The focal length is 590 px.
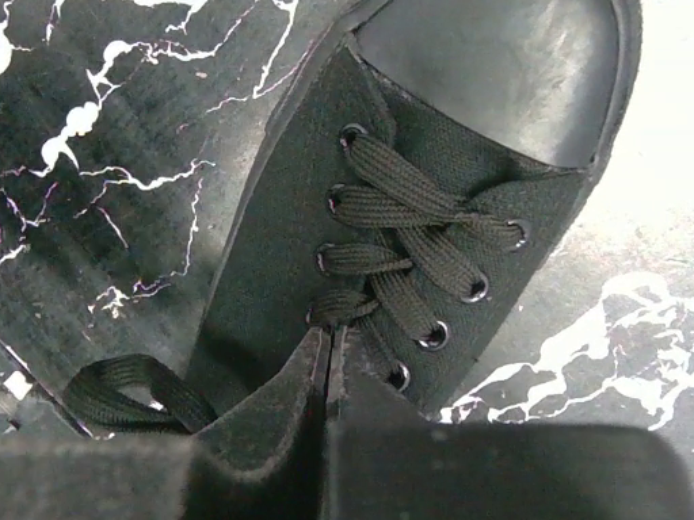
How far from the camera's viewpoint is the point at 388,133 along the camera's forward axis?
14.7cm

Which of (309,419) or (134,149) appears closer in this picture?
(309,419)

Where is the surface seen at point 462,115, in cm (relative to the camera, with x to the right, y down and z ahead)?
(2.8, -3.5, 14.4)

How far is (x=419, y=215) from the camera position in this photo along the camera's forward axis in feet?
0.48

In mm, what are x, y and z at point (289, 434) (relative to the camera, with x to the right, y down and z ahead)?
(-8, 24, 79)

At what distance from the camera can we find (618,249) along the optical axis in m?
0.19

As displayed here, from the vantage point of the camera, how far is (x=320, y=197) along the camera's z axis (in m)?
0.16

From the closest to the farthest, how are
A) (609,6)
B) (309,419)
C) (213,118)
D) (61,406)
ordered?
(309,419), (609,6), (213,118), (61,406)

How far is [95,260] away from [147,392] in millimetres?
63

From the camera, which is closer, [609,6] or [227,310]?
[609,6]

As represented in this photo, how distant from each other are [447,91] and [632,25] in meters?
0.05

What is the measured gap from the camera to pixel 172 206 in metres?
0.21

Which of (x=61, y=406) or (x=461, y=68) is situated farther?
(x=61, y=406)

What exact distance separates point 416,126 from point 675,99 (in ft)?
0.28

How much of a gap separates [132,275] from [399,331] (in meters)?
0.11

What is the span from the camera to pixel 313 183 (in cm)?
16.2

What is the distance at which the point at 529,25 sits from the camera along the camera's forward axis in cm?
13.7

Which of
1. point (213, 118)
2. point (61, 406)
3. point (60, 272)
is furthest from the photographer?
point (61, 406)

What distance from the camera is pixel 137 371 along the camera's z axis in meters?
0.17

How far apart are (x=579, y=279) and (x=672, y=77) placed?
67 millimetres

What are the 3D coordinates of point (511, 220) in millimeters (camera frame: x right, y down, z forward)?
(41, -10, 147)

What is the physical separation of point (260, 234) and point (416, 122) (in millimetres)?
56

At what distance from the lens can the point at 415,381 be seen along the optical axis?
6.27 inches
